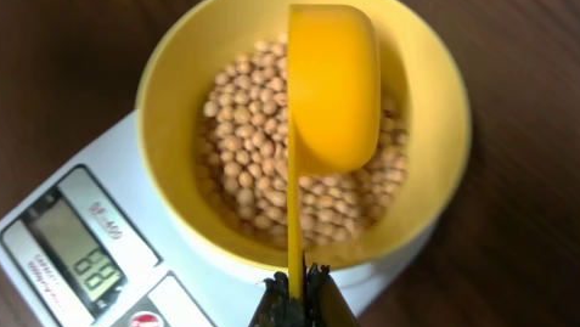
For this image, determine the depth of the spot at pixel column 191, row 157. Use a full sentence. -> Judging by eye, the spot at pixel column 191, row 157 is 6.5 inches from the camera.
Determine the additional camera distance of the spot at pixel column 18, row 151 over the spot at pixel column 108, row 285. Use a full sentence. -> Along the optical axis, the spot at pixel column 18, row 151 is offset behind the spot at pixel column 108, row 285 by 1.6 inches.
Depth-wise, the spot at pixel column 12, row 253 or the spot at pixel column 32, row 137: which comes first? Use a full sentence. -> Of the two, the spot at pixel column 12, row 253 and the spot at pixel column 32, row 137, the one nearest the camera is the spot at pixel column 12, row 253.
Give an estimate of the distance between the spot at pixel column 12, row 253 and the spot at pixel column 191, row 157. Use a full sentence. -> The estimated distance from the spot at pixel column 191, row 157 to the spot at pixel column 12, row 253 is 4.2 inches.
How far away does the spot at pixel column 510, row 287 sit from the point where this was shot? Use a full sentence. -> The camera sees the spot at pixel column 510, row 287 at a depth of 8.0 inches.
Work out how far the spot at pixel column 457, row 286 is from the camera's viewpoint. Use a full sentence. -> Measured from the camera, the spot at pixel column 457, row 286 is 8.0 inches away.
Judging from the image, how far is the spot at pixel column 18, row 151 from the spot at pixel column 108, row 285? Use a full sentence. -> The vector from the spot at pixel column 18, row 151 to the spot at pixel column 108, row 285 has a length of 4.0 inches.
